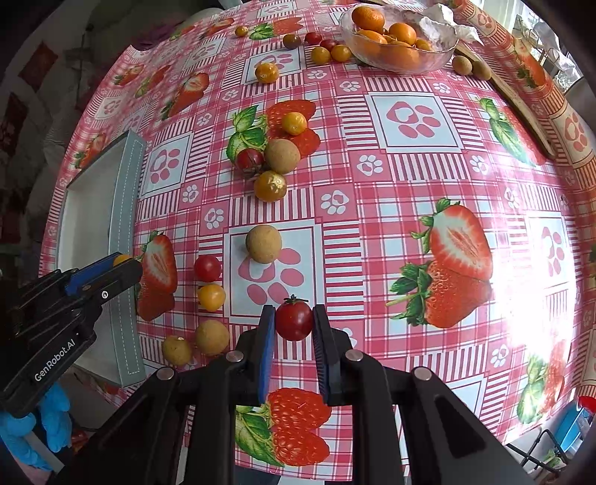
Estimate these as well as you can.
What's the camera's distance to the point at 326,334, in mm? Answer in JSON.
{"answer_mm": 90}
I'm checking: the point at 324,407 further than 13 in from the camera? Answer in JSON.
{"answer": false}
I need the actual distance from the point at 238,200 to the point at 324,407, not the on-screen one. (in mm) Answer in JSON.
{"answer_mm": 169}
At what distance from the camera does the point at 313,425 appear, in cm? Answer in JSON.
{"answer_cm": 13.3}
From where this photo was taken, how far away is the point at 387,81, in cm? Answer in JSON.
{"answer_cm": 16.0}
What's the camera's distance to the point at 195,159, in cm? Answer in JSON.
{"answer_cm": 19.7}
